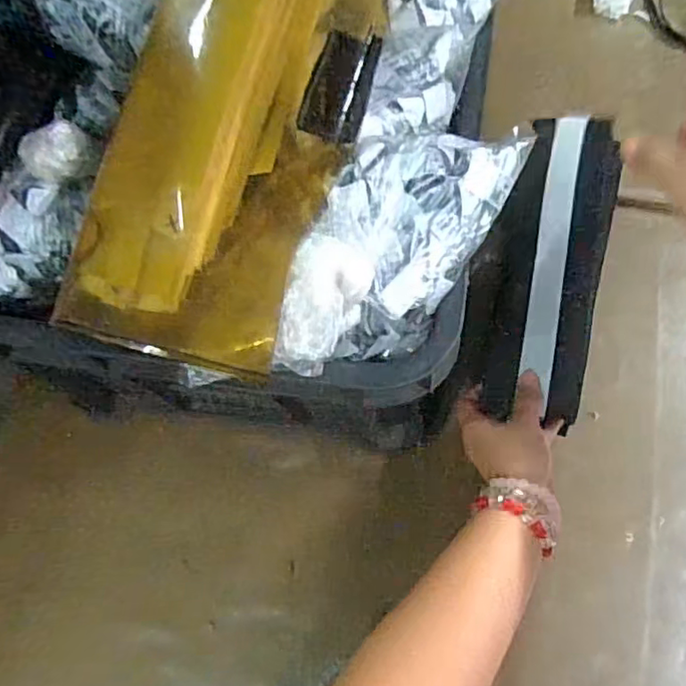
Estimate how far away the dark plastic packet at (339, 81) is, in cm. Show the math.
Edges: (372, 33), (335, 145)
Actual size ≈ 6.8 cm
Size in pixels = sqrt((372 - 335)^2 + (145 - 33)^2) = 118 px
Focal length ≈ 600 px
Distance from the camera = focal length * actual size / size in pixels = 600 * 6.8 / 118 = 34.6 cm
